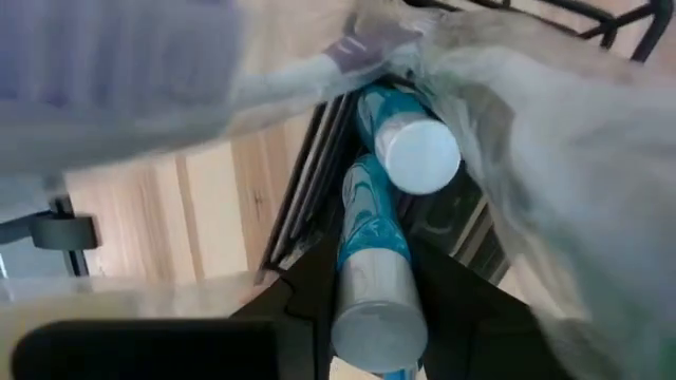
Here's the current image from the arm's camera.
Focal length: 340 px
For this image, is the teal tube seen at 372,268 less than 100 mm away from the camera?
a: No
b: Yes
b
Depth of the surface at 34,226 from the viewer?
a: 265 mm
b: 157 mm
a
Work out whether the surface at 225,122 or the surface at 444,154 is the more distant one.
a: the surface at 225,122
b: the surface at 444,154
a
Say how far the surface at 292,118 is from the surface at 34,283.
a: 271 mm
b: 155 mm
a
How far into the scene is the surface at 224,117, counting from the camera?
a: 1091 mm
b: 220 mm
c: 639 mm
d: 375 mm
b
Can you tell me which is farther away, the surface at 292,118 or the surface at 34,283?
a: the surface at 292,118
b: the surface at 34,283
b
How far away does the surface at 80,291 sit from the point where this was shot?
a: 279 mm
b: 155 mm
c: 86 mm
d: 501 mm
a
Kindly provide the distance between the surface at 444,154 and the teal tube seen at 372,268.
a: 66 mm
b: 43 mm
b
